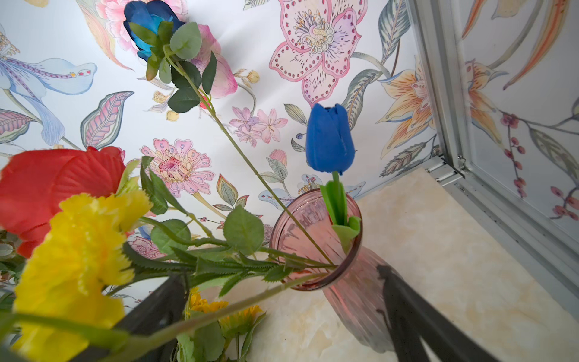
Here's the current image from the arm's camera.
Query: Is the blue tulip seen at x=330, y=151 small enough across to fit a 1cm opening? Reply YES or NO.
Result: NO
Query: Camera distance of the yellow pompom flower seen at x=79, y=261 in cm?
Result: 8.2cm
